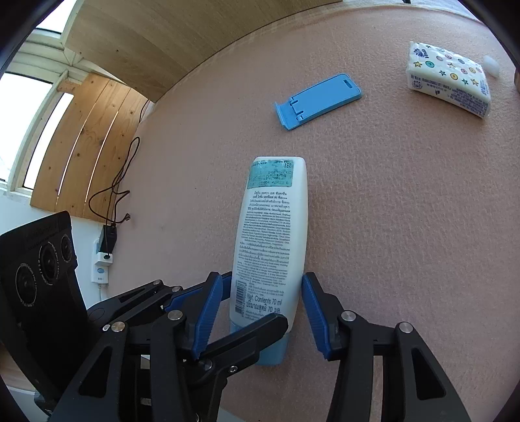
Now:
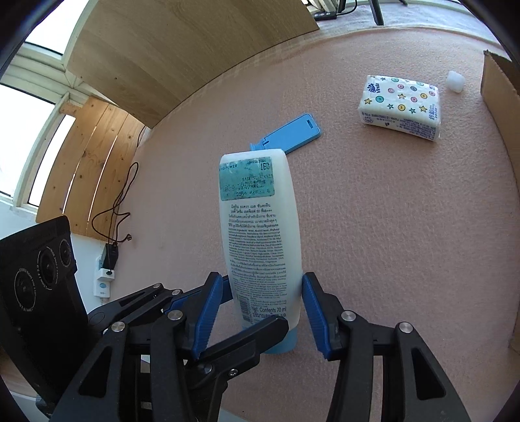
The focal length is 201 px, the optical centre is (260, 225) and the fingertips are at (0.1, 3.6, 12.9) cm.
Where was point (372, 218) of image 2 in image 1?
[431, 194]
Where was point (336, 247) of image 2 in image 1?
[391, 228]
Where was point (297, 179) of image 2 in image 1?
[338, 144]
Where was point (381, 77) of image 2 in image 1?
[425, 44]
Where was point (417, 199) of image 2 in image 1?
[474, 177]
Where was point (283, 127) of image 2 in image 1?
[314, 86]
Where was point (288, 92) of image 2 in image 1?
[316, 54]
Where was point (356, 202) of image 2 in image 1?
[412, 173]
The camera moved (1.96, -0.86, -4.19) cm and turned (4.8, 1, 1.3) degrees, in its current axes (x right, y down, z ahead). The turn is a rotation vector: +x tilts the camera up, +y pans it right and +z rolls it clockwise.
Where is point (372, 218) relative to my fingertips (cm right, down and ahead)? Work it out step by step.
In image 1: (431, 194)
Lens distortion: too large to triangulate
Depth by eye ~ 13.6 cm
Right of the camera ~ 8.5 cm
Down from the camera ~ -0.5 cm
From the fingertips = (right, down, depth) - fingertips = (8.5, -0.5, 13.6) - (0.1, 3.6, 12.9) = (8.4, -4.1, 0.7) cm
Between the fingers? no
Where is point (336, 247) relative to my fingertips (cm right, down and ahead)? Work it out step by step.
In image 1: (391, 228)
Lens distortion: too large to triangulate
Depth by eye ~ 14.7 cm
Right of the camera ~ 5.9 cm
Down from the camera ~ 1.7 cm
From the fingertips = (right, down, depth) - fingertips = (5.9, 1.7, 14.7) - (0.1, 3.6, 12.9) = (5.8, -1.9, 1.8) cm
Between the fingers? no
